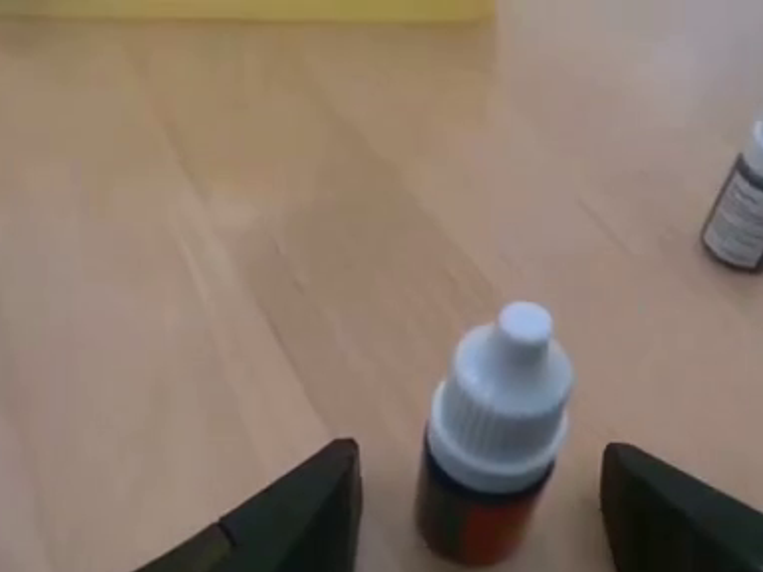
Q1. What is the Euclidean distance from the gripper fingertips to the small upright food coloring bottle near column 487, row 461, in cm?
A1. 3.4 cm.

